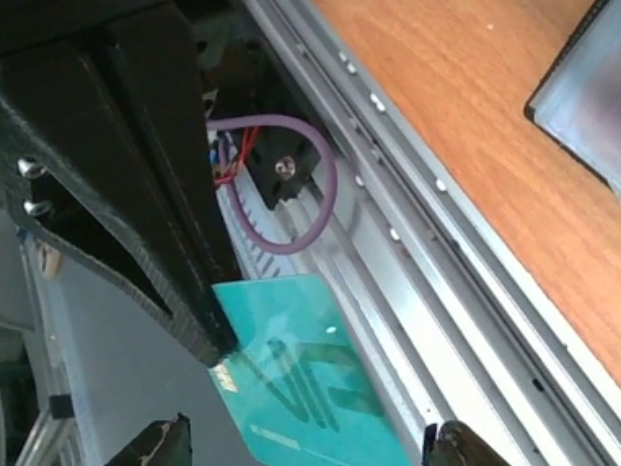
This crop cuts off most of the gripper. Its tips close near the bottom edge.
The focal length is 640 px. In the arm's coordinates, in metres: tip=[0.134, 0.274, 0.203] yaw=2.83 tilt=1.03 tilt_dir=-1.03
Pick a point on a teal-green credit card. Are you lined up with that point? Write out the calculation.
Teal-green credit card: pixel (305, 409)
Going straight down, the gripper lands at: (397, 437)
Gap right in the image: about -0.029 m
Gap up in the image: about 0.001 m
Image right, in the arm's axes = (cos(yaw), sin(yaw)) = (cos(2.83), sin(2.83)) = (-0.952, 0.307)
Image up, in the arm's axes = (-sin(yaw), cos(yaw)) = (-0.307, -0.952)
Move = gap right * image right + gap up * image up = -0.029 * (-0.952, 0.307) + 0.001 * (-0.307, -0.952) = (0.027, -0.010) m
New position = tip + move = (0.134, 0.274) + (0.027, -0.010) = (0.161, 0.264) m
Length of the move = sqrt(0.027^2 + (-0.010)^2) = 0.029 m
Lined up (within 0.02 m)? 0.029 >= 0.02, so no
